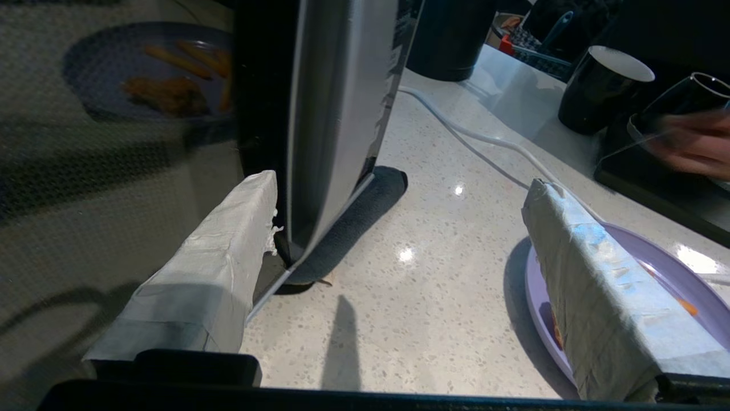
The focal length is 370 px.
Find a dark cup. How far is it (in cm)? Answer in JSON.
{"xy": [609, 76], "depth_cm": 47.2}
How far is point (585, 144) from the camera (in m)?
0.52
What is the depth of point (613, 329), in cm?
7.7
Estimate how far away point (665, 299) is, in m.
0.08
